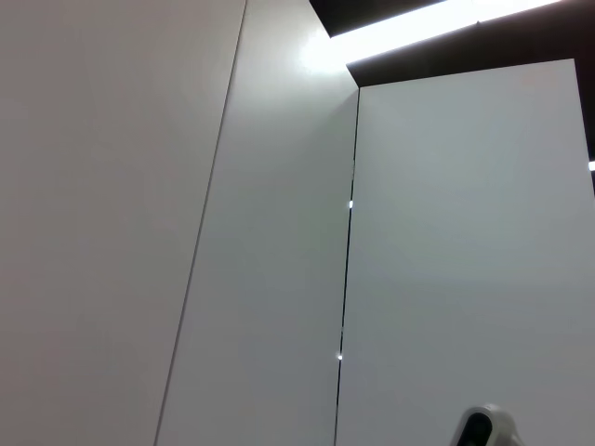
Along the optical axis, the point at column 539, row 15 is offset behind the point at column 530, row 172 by 1618 millimetres.
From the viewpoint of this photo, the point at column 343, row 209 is 1033 millimetres away.
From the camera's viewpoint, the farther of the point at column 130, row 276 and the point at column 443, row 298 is the point at column 443, row 298.
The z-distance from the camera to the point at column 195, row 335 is 597 millimetres.
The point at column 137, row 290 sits 525 millimetres from the camera.
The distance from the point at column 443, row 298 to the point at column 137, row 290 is 551 millimetres.
